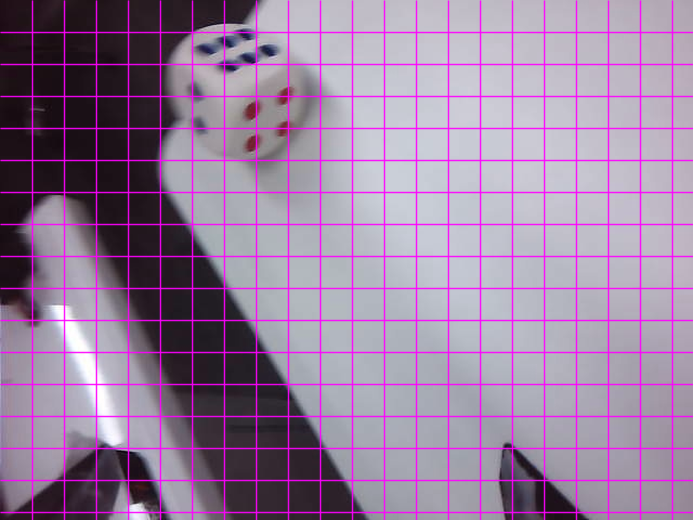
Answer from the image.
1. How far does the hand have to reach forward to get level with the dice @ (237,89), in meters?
0.316 m.
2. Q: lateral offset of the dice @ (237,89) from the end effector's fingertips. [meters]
Left by 0.083 m.
